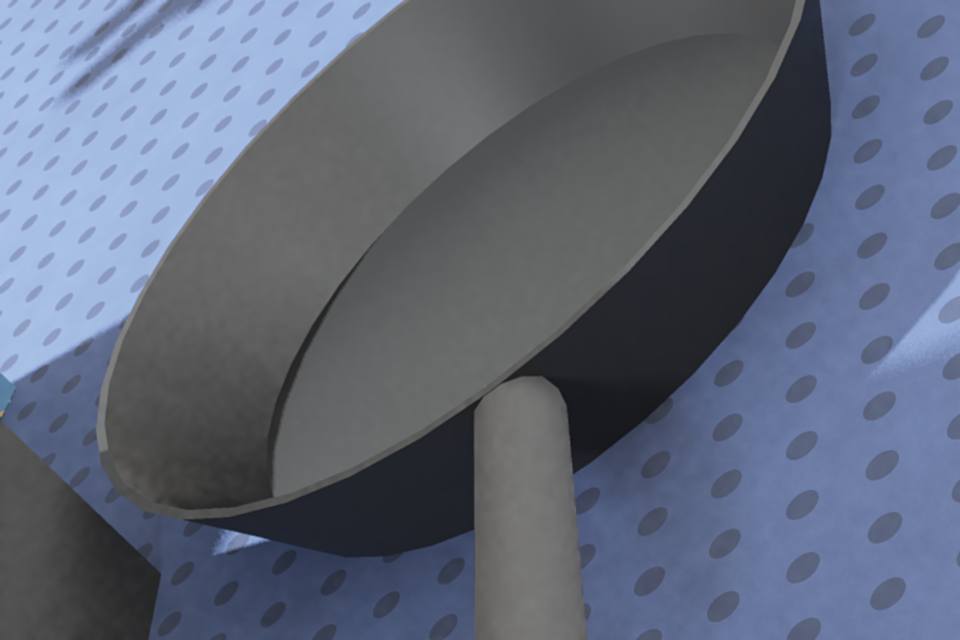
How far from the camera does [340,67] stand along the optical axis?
854 millimetres

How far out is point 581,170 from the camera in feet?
2.60

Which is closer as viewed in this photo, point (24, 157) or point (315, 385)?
point (315, 385)

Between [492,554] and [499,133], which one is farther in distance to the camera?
[499,133]

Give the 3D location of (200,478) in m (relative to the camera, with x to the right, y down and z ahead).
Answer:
(-0.076, 0.043, 0.764)

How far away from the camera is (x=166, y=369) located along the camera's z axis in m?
0.81

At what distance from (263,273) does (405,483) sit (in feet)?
0.60

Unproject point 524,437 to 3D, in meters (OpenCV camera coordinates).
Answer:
(0.010, 0.026, 0.610)

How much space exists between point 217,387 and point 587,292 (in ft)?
0.42

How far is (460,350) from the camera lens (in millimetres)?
761

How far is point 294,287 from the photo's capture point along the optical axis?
838 mm

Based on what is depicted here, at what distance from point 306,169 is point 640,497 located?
228 mm

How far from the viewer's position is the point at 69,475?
0.88 metres

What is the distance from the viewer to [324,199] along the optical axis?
2.785ft

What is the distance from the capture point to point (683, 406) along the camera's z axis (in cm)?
67.6

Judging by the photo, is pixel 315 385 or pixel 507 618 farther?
pixel 315 385

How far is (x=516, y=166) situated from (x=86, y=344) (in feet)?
0.66
